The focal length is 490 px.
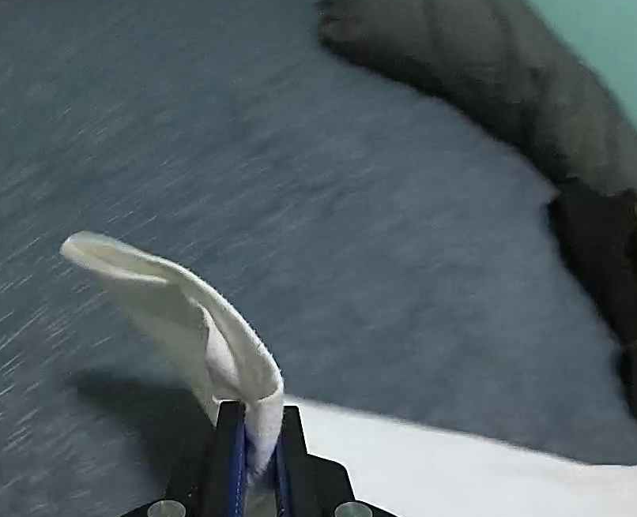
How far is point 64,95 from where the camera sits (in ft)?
1.12

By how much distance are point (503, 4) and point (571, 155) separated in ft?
0.86

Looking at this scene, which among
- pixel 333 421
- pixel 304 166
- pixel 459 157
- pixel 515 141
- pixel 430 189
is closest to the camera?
pixel 333 421

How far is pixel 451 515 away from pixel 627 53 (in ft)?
3.42

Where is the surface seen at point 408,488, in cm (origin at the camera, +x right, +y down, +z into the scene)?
(5.2, 12.3, 23.9)

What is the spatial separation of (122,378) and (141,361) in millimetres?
15

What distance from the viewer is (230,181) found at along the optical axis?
363 millimetres

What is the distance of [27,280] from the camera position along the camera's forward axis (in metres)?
0.22

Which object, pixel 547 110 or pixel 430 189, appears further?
pixel 547 110

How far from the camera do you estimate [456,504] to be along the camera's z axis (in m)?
0.24

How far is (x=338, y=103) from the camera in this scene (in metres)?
0.56

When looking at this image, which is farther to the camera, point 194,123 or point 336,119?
point 336,119

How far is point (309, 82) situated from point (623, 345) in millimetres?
493

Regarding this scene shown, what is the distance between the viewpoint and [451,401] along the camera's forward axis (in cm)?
31.8

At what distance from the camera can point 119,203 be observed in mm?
293

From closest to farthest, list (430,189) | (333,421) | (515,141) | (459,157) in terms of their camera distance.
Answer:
(333,421) < (430,189) < (459,157) < (515,141)

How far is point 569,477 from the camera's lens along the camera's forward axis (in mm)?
302

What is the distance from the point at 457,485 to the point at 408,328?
123 mm

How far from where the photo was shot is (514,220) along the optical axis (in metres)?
0.57

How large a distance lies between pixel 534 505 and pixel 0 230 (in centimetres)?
37.6

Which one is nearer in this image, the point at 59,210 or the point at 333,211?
the point at 59,210

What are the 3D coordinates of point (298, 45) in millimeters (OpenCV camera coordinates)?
(-21, -300, 638)

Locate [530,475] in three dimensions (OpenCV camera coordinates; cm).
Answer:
(15.0, 14.4, 28.6)
